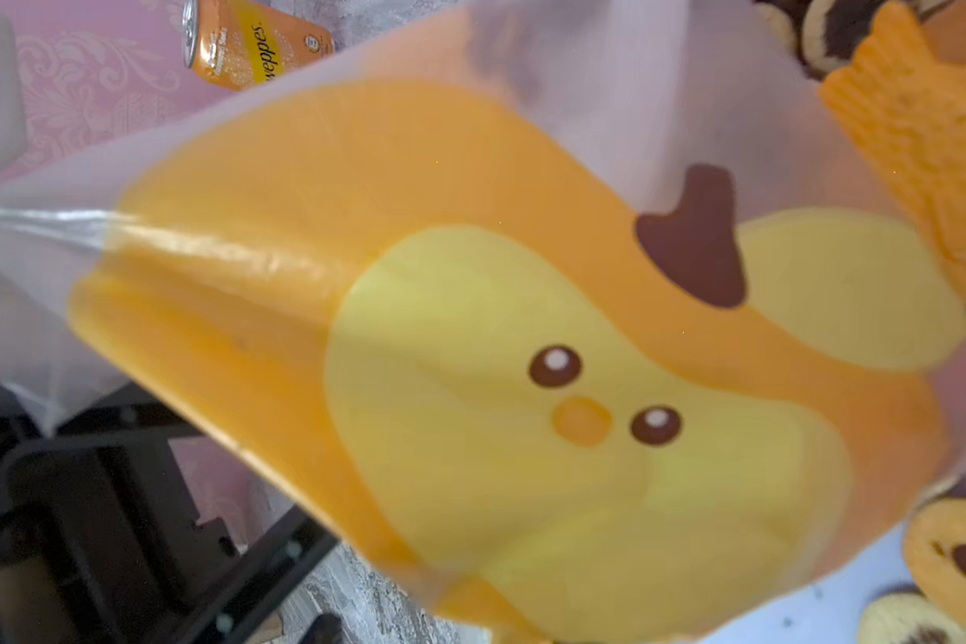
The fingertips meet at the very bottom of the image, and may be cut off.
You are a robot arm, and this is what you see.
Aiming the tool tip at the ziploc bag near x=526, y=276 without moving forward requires 1.0 cm to the right and 6.5 cm up.
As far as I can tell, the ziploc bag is 6.7 cm from the camera.
